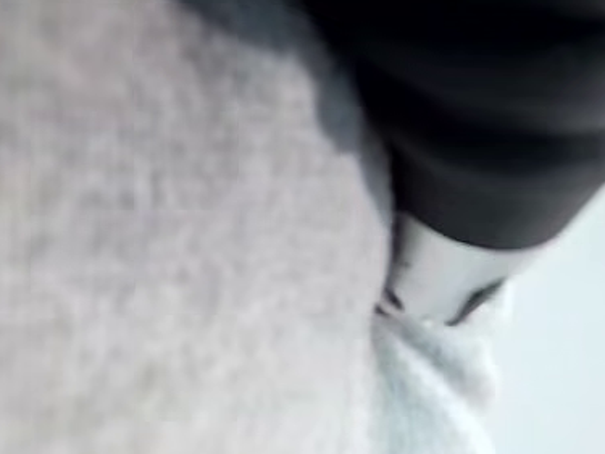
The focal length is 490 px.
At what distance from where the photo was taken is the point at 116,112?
0.267 ft

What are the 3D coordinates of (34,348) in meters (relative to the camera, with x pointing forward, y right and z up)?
(0.088, -0.051, -0.023)

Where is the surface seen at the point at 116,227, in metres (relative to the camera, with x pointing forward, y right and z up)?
(0.081, -0.032, 0.000)

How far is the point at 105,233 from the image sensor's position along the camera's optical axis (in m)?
0.078

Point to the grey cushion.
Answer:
(45, 283)

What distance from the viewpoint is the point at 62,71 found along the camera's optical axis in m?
0.074

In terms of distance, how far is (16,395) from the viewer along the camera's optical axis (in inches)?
3.38

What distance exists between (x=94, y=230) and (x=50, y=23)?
0.108 feet

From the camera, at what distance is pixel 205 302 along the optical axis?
0.099 m

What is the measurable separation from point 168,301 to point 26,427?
3.4cm

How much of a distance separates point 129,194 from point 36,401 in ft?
0.142

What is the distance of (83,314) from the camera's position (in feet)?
0.282

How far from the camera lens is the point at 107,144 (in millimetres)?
79

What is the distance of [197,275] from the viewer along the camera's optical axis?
0.095m

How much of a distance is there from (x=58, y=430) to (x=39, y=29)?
75 mm
